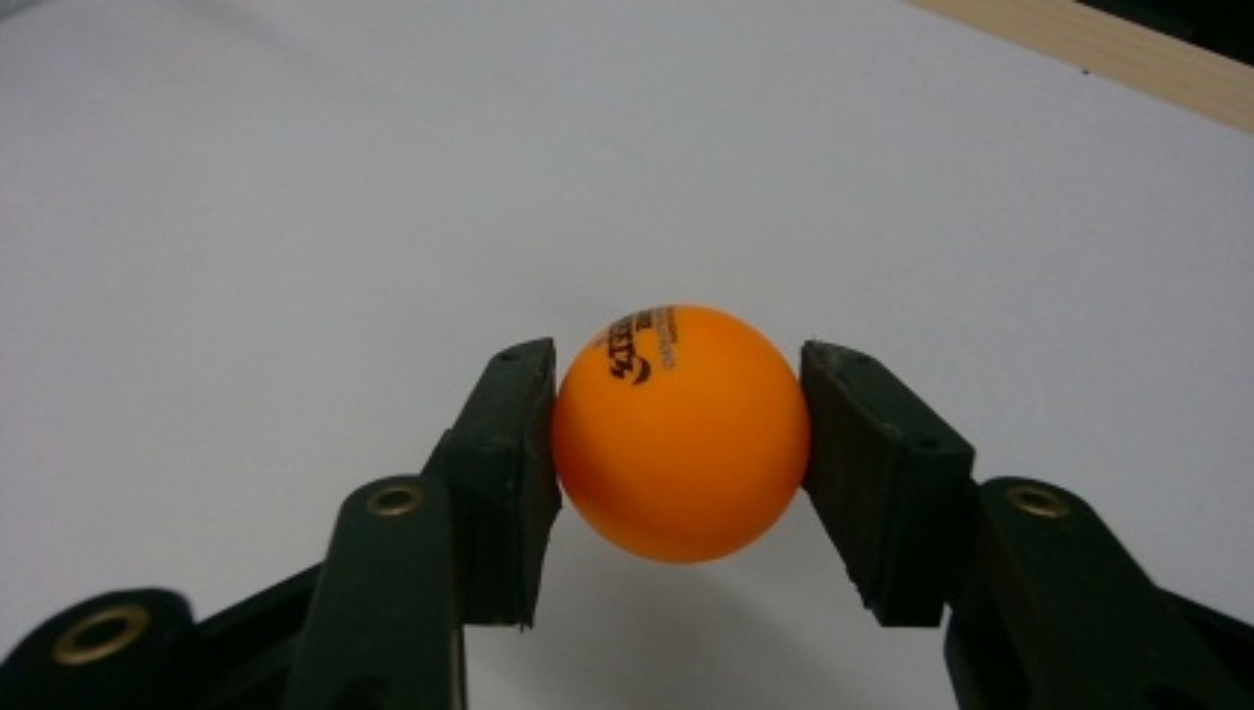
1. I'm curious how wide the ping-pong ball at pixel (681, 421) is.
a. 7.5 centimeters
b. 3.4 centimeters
b. 3.4 centimeters
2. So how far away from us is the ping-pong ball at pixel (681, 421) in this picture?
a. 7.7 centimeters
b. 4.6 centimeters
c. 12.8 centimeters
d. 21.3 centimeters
a. 7.7 centimeters
